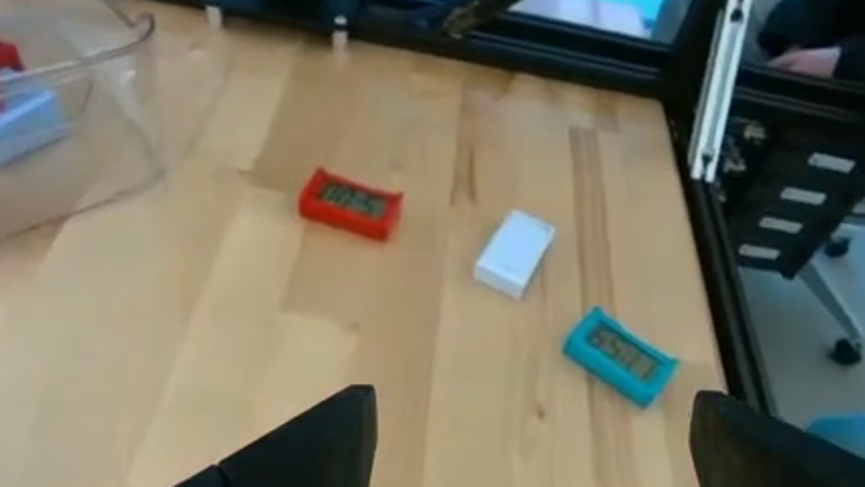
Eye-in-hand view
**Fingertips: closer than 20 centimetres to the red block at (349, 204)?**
No

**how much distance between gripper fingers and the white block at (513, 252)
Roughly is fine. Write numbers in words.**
Thirty-three centimetres

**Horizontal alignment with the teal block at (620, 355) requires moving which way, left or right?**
Right

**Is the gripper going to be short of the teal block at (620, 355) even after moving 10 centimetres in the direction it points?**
Yes

